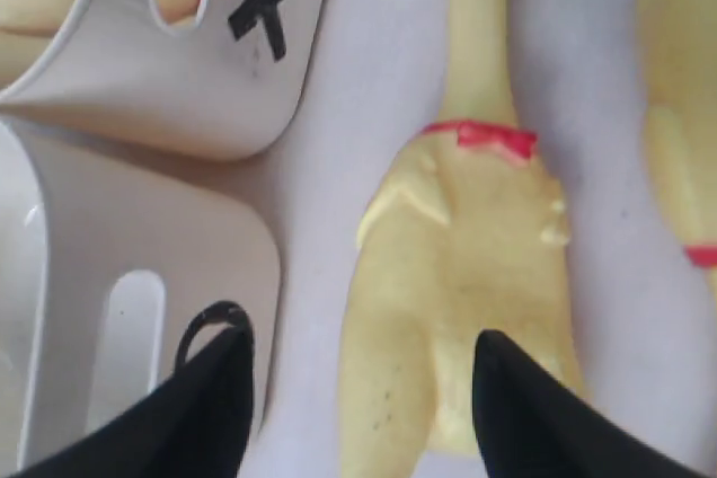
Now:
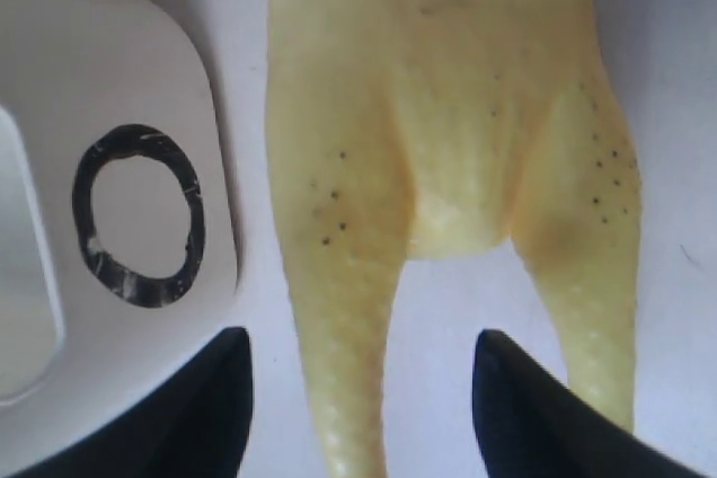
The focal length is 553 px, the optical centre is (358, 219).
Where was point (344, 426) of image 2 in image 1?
out of view
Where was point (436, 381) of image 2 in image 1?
out of view
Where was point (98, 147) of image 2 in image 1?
[206, 314]
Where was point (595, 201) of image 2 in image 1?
hidden
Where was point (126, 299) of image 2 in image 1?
hidden
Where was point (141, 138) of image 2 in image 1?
[229, 310]
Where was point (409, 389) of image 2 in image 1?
out of view
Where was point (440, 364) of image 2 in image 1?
out of view
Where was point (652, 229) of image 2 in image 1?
hidden
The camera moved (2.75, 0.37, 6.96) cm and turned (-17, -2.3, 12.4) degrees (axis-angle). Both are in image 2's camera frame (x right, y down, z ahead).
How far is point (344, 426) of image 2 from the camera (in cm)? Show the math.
In image 1: out of view, so can't triangulate
Estimated depth ≈ 12.0 cm
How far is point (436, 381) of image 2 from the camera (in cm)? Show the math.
In image 1: out of view, so can't triangulate
Estimated depth ≈ 21.9 cm
